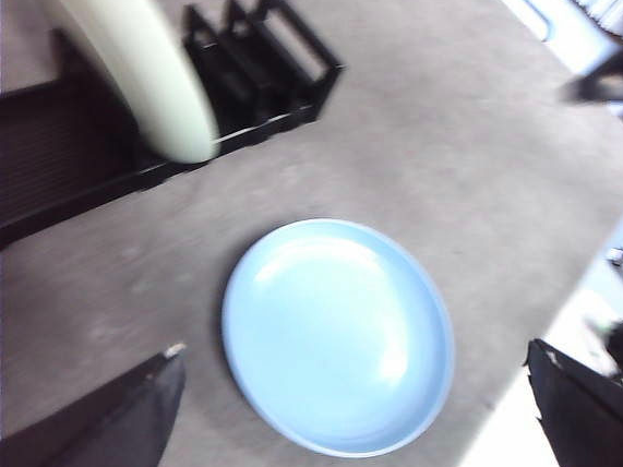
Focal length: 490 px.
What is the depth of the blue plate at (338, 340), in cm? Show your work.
Physical size ≈ 19.5 cm
Opposite edges: (338, 220), (338, 455)
Apparent size = 455 - 220 = 235 px
Distance = focal length * physical size / apparent size = 490 * 19.5 / 235 = 40.7 cm
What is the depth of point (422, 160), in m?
0.592
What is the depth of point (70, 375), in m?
0.332
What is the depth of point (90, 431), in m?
0.086
